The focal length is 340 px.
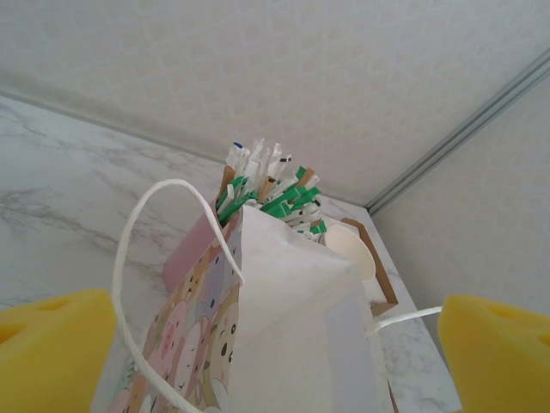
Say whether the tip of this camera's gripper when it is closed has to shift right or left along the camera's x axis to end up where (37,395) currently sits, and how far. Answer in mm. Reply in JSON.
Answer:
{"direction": "left", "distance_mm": 48}

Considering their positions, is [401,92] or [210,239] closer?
[210,239]

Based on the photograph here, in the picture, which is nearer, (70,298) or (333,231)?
(70,298)

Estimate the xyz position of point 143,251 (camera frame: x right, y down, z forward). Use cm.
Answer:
(-18.8, 6.6, 48.2)

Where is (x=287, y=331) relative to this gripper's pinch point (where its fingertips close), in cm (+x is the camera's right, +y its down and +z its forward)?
(1.2, 8.7, 21.6)

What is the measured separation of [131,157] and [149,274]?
229 mm

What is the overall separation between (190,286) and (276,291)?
76 mm

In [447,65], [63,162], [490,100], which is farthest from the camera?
[490,100]

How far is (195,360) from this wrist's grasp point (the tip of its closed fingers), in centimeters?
13.1

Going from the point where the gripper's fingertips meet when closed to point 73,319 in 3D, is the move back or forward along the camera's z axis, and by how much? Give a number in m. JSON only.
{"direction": "back", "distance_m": 0.018}

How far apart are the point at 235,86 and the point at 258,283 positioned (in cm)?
43.8

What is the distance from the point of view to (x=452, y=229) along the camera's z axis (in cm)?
85.9

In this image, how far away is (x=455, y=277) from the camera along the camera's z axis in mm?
831

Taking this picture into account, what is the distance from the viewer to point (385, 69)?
0.666m

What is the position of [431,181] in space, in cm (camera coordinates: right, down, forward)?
(44.3, -6.7, 93.2)

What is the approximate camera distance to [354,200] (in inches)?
40.21

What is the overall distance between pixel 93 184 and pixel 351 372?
44.7cm

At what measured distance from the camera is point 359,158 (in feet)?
2.874

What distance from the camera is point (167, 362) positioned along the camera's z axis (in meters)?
0.240

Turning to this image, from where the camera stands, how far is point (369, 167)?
2.996ft

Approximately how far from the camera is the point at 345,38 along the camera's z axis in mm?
592

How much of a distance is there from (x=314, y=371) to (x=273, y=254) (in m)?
0.099

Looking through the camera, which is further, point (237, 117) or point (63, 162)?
point (237, 117)

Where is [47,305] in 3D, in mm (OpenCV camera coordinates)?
(-55, 24, 81)

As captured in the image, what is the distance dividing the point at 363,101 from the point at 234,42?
31.3cm

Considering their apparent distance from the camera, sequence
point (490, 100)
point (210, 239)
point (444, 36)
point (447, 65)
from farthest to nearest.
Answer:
point (490, 100) → point (447, 65) → point (444, 36) → point (210, 239)

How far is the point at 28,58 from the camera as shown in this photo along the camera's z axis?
1.644 ft
